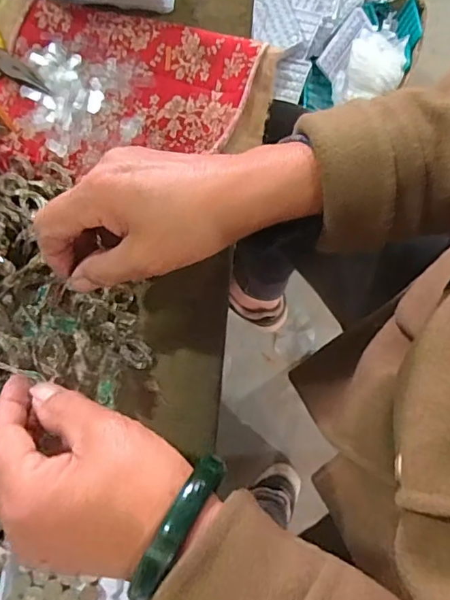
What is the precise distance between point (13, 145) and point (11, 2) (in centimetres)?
12.8

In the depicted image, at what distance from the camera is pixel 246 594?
0.230 meters

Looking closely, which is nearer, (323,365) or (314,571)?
(314,571)

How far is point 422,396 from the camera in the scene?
257 mm

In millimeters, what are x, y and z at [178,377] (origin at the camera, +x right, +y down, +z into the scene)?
(-31, 52, 372)

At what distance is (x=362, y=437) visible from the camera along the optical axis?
1.293 feet

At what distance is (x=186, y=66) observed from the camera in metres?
0.389

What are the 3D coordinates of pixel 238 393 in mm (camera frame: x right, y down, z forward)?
(29, 177, 1042)

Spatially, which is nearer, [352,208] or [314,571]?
[314,571]

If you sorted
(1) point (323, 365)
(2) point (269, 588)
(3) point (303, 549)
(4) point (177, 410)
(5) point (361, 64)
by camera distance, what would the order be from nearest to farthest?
(2) point (269, 588), (3) point (303, 549), (4) point (177, 410), (1) point (323, 365), (5) point (361, 64)

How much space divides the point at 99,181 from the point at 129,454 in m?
0.136

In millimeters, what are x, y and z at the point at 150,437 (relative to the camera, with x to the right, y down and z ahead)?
(-36, 66, 270)

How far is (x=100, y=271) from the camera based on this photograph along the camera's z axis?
0.987ft

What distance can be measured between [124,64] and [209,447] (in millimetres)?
294

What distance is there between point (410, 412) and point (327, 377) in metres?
0.218

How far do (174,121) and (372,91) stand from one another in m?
0.567

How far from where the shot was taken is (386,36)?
82.0cm

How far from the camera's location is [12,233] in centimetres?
37.3

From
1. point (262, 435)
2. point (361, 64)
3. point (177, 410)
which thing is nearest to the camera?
point (177, 410)

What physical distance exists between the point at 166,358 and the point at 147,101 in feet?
0.642

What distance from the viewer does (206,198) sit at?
0.270 metres

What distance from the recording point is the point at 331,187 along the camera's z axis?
0.271m

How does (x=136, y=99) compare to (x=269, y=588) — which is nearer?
(x=269, y=588)
